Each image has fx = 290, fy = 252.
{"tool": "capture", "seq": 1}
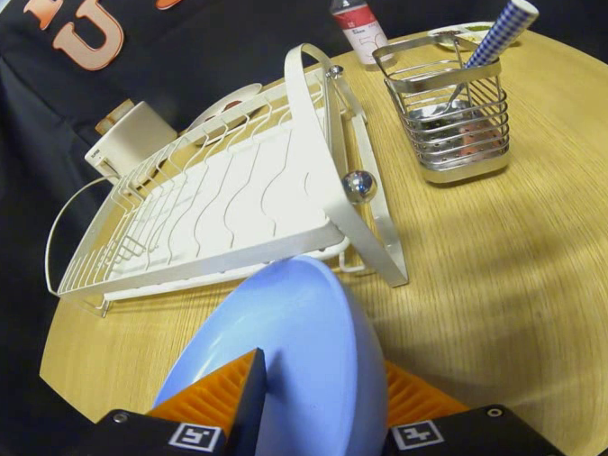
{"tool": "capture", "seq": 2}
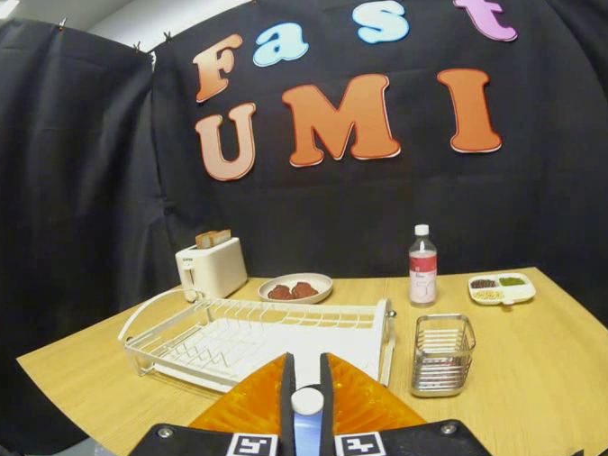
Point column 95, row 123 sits 0.854 meters from the camera.
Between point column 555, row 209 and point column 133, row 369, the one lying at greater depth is point column 555, row 209.
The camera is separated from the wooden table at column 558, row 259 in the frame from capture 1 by 0.122 meters.
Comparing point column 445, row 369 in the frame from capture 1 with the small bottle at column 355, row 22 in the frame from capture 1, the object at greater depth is the small bottle at column 355, row 22 in the frame from capture 1.
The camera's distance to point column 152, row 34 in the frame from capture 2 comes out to 0.996 meters.
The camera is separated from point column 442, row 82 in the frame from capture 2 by 0.709 meters.
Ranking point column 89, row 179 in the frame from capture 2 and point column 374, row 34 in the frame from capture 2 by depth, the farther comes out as point column 89, row 179 in the frame from capture 2.
